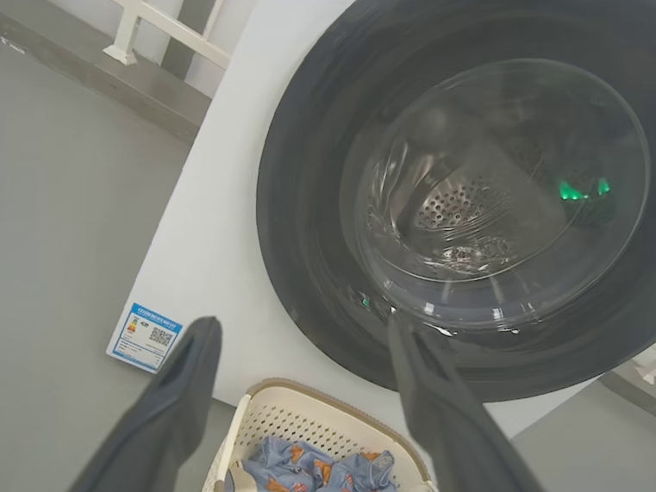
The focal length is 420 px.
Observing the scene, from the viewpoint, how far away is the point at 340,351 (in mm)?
505

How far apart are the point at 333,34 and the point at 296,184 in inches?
5.22

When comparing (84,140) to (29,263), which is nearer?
(29,263)

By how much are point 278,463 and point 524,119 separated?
1.660 ft

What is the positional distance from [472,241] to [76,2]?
1165 millimetres

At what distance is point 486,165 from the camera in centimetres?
45.0

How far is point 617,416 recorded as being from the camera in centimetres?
138.8

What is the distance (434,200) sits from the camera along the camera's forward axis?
0.477 meters

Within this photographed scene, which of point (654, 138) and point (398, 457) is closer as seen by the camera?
point (654, 138)

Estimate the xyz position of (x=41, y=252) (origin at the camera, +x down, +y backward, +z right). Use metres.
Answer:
(0.010, -0.662, -0.459)

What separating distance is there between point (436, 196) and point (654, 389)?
1.605 m

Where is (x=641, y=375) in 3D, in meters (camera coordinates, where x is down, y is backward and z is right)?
(0.475, -1.559, 1.152)

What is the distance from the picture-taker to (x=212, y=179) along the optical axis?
16.82 inches

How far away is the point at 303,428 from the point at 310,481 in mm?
67

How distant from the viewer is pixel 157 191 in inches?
37.09

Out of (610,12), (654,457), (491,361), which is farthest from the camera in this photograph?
(654,457)

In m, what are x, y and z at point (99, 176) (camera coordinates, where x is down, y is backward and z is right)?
(-0.148, -0.883, -0.484)

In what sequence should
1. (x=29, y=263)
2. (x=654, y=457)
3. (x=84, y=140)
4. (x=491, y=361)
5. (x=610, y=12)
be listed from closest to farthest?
(x=610, y=12) → (x=491, y=361) → (x=29, y=263) → (x=84, y=140) → (x=654, y=457)

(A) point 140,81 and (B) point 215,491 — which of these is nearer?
(B) point 215,491

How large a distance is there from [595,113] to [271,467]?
54.8 cm

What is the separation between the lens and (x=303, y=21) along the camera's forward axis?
35.3 cm

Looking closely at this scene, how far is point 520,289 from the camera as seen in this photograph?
0.516 meters

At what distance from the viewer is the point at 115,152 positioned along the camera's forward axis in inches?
37.39
